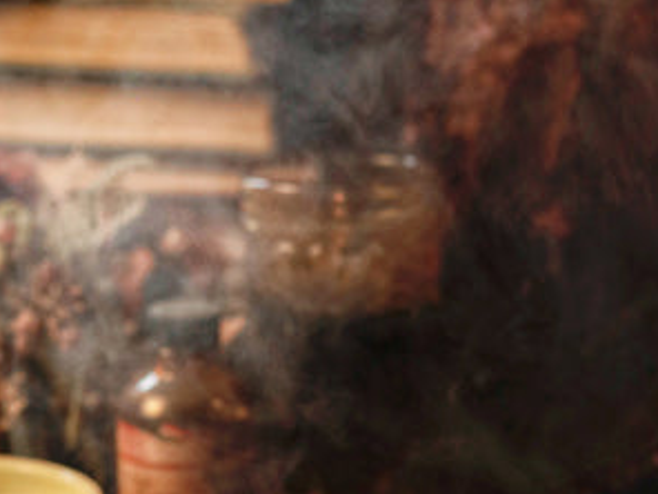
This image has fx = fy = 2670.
Can you estimate how far the stack of old books @ (x=87, y=21) is from the glass jar @ (x=345, y=234)?
16.1 cm
Estimate depth: the spot at pixel (x=381, y=388).
91.1 cm
the depth at the glass jar @ (x=345, y=234)?
88.3 cm
Camera distance of the spot at pixel (x=152, y=450)?
87.8 cm
Tell me how far into the scene the stack of old books @ (x=87, y=21) sits, measured from the camera.
98.3 cm
